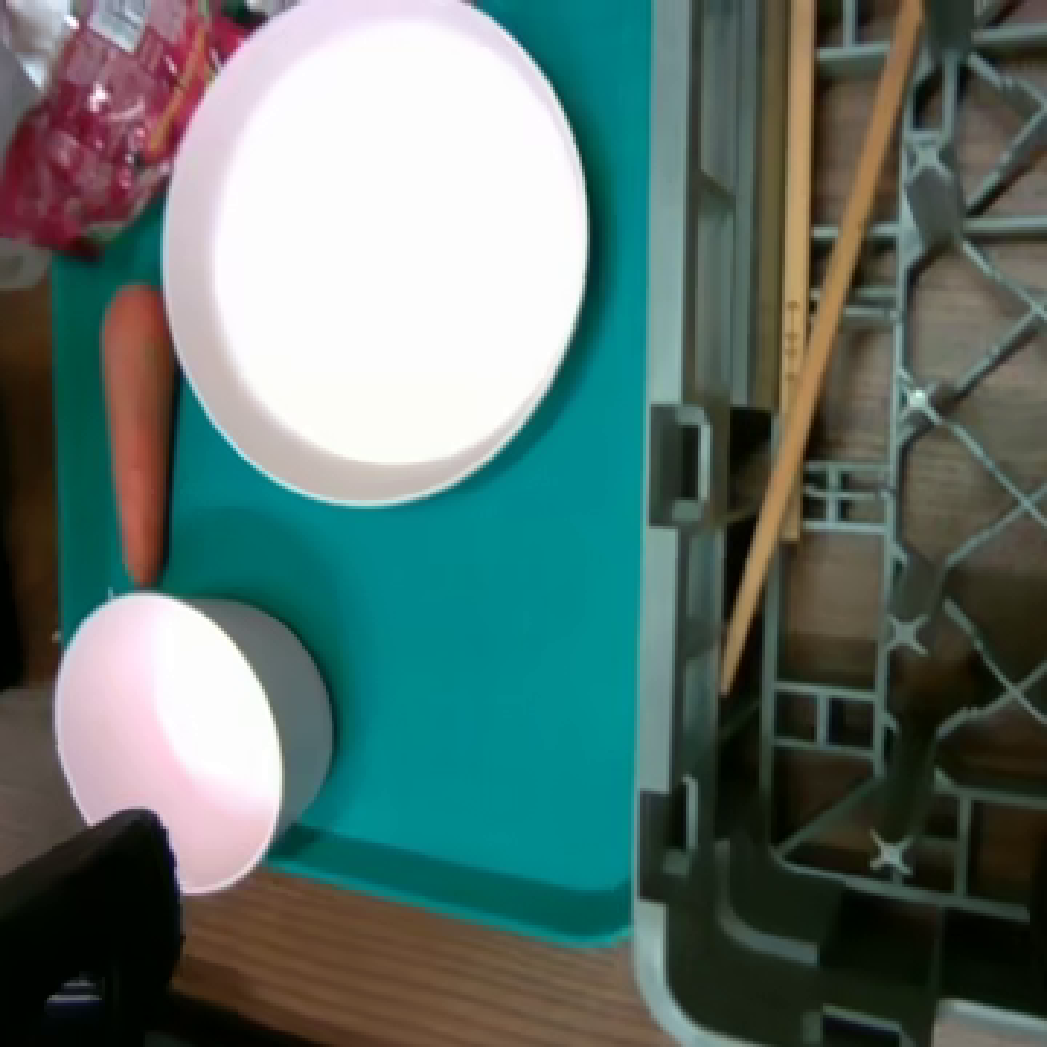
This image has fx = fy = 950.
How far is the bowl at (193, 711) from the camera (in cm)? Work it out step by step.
True size ≈ 12.0 cm
Edges: (70, 639), (303, 809)
Size in the image = √((303 − 70)² + (809 − 639)²) = 288 px
Distance from the camera = focal length × true size / size in the image = 950 × 12.0 / 288 = 39.6 cm
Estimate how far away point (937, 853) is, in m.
0.297
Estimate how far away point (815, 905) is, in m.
0.292
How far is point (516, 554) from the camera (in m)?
0.356
